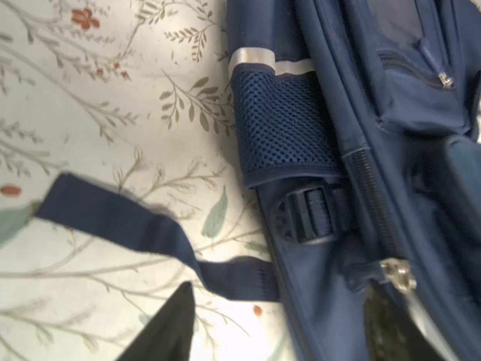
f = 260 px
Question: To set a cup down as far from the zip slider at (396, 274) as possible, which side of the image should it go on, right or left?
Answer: left

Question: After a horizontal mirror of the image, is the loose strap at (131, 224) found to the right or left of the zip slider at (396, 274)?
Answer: right

